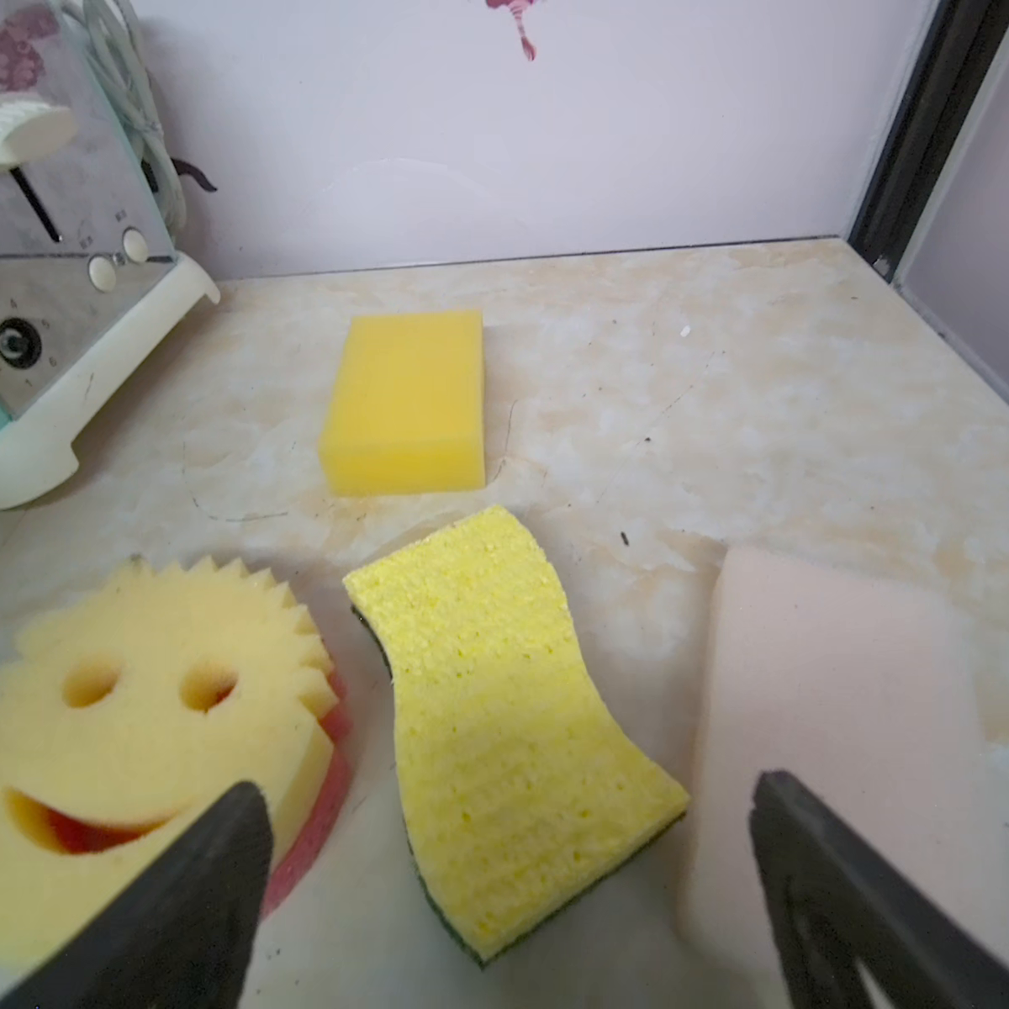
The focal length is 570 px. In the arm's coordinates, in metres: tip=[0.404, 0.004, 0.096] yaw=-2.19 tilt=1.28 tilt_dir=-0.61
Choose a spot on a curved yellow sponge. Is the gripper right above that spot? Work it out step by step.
Curved yellow sponge: pixel (489, 697)
Where the gripper would land: (521, 909)
Offset right in the image ≈ -0.009 m
Offset up in the image ≈ 0.050 m
Image right, in the arm's axes = (cos(yaw), sin(yaw)) = (cos(-2.19), sin(-2.19)) = (-0.580, -0.814)
Image up, in the arm's axes = (-sin(yaw), cos(yaw)) = (0.814, -0.580)
Move = offset right * image right + offset up * image up = -0.009 * (-0.580, -0.814) + 0.050 * (0.814, -0.580) = (0.046, -0.022) m
Target = tip + move = (0.404, 0.004) + (0.046, -0.022) = (0.450, -0.018) m
Length of the move = sqrt(0.046^2 + (-0.022)^2) = 0.051 m
Lined up (within 0.02 m)? 0.051 >= 0.02, so no
